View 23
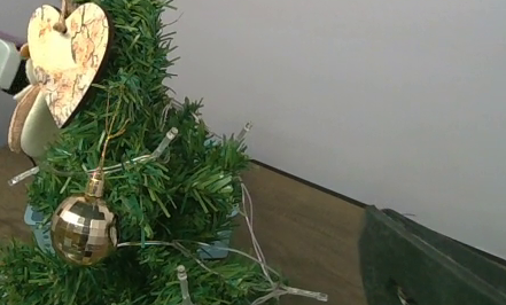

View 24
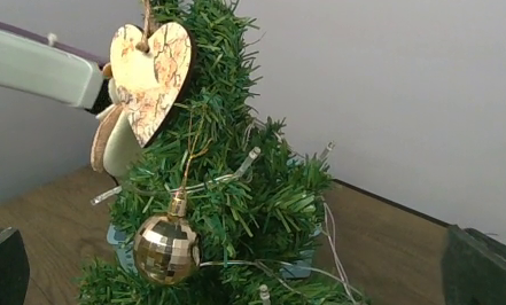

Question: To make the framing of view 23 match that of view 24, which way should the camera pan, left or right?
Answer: Left.

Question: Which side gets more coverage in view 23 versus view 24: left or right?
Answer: Right.

